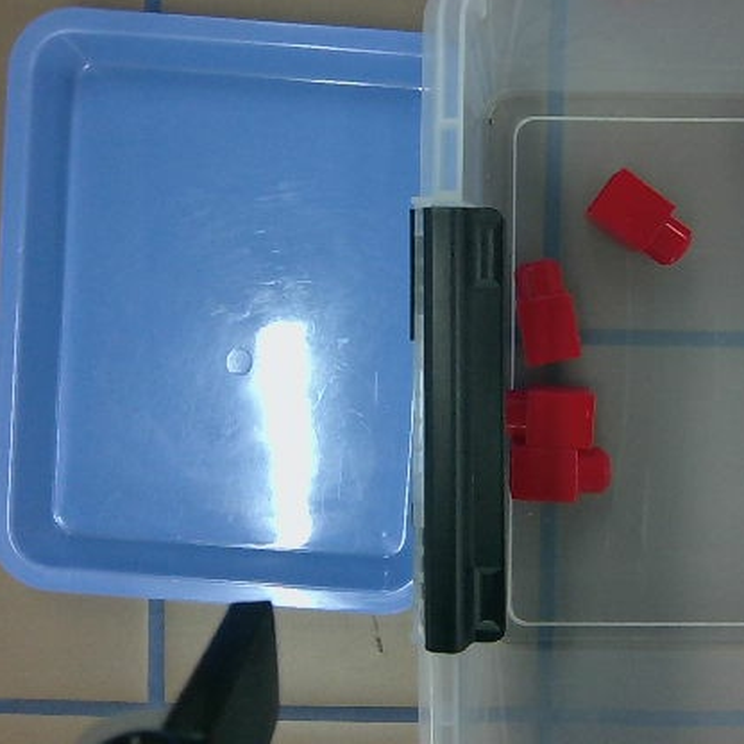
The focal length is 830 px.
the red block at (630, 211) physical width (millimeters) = 32
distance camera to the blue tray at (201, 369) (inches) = 20
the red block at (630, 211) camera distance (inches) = 18
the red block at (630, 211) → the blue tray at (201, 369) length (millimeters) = 269
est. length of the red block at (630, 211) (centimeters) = 6
